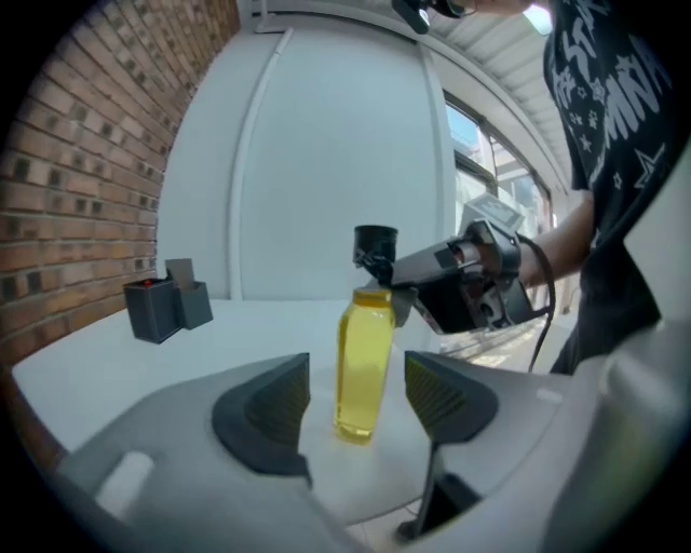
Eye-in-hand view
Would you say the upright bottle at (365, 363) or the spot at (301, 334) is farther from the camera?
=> The spot at (301, 334).
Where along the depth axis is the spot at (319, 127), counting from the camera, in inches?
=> 20.4 in.
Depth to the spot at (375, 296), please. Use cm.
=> 11.2 cm.
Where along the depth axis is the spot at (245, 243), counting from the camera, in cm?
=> 51.9 cm.
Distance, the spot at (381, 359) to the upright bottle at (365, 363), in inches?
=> 0.5 in.
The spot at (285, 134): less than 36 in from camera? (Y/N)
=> Y.
